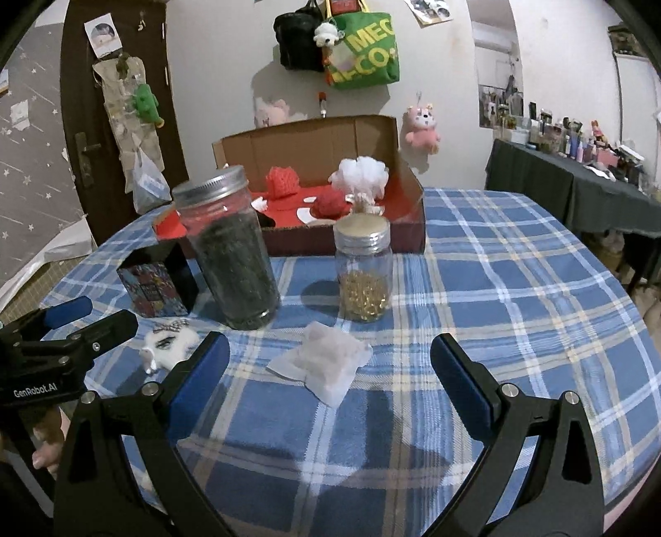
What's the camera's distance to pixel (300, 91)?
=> 108.1 centimetres.
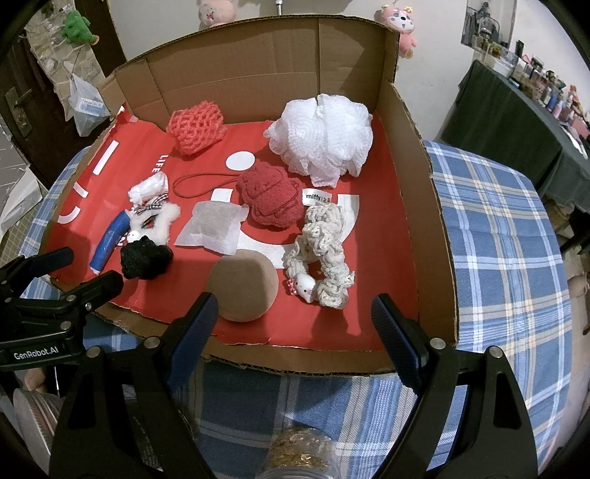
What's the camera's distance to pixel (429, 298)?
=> 10.3 centimetres.
